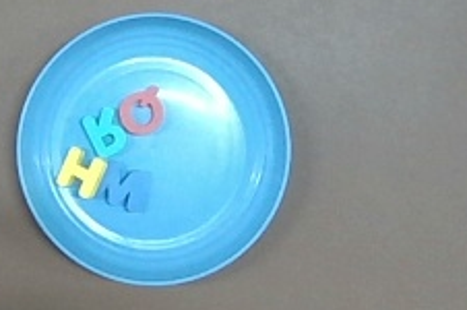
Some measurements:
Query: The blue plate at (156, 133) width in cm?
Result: approx. 19.7 cm
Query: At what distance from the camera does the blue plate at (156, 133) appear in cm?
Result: approx. 59.3 cm
